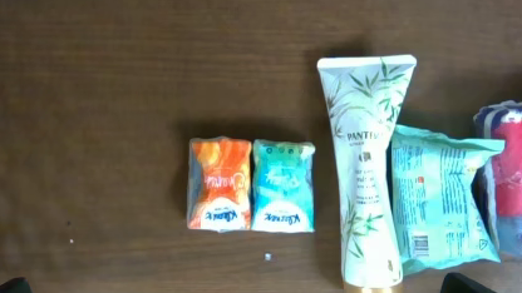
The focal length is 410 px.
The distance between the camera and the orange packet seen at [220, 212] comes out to 330 millimetres.
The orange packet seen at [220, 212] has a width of 50 millimetres.
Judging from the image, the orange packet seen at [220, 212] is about 75 millimetres long.
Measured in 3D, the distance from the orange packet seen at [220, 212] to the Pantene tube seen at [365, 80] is 156 millimetres.
